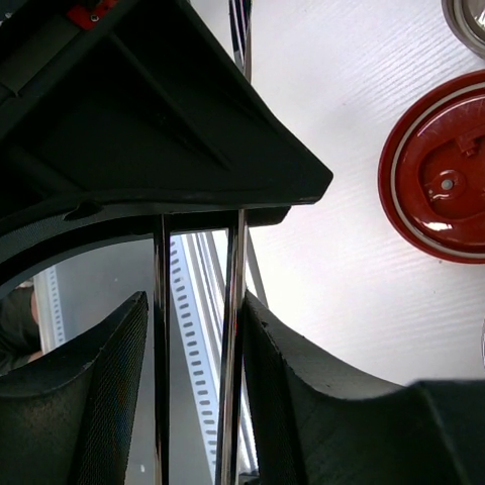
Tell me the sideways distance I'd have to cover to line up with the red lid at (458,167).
170 mm to the right
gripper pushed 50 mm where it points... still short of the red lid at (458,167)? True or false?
true
